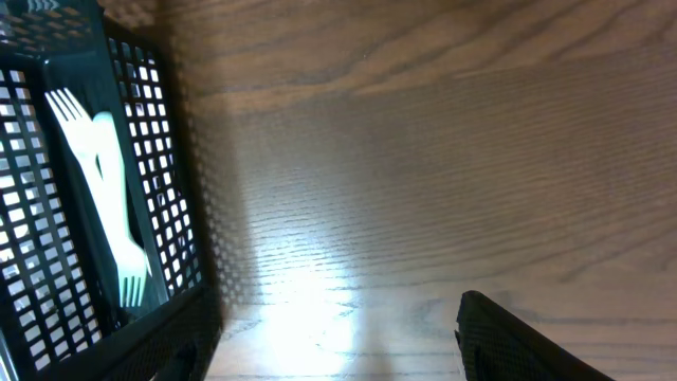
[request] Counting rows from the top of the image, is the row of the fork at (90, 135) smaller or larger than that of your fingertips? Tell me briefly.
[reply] The row number is smaller for the fork at (90, 135).
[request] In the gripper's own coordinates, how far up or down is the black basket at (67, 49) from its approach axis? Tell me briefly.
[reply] Should be 2.4 inches up.
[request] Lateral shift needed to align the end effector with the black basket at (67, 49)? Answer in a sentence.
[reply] My estimate is 8.0 inches left.
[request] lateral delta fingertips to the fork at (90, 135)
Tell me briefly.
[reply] Probably 7.8 inches left.
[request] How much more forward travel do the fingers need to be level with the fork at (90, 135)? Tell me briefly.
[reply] 7.6 inches.
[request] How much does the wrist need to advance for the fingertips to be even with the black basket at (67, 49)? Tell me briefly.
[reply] 8.0 inches forward.
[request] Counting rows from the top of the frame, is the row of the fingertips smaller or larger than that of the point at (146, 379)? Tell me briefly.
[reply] The row number is smaller for the fingertips.
